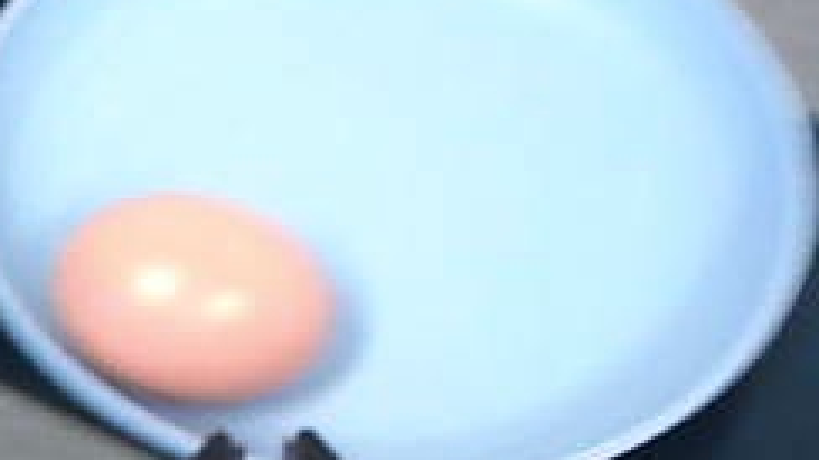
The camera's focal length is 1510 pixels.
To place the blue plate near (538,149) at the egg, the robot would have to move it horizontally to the left in the image.
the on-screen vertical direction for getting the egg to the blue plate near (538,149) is up
